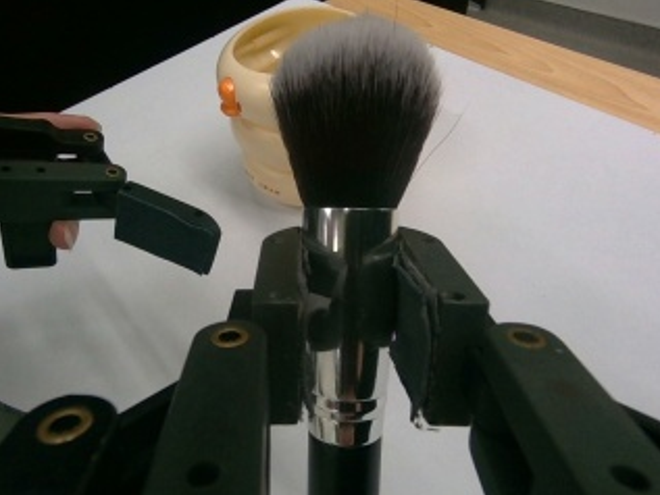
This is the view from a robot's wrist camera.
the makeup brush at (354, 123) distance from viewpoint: 7.7 centimeters
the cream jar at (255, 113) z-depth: 25.1 centimeters
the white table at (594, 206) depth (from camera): 29.1 centimeters
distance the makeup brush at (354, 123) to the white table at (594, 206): 26.7 centimeters
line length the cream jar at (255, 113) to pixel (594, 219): 21.4 centimeters
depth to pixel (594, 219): 28.5 centimeters
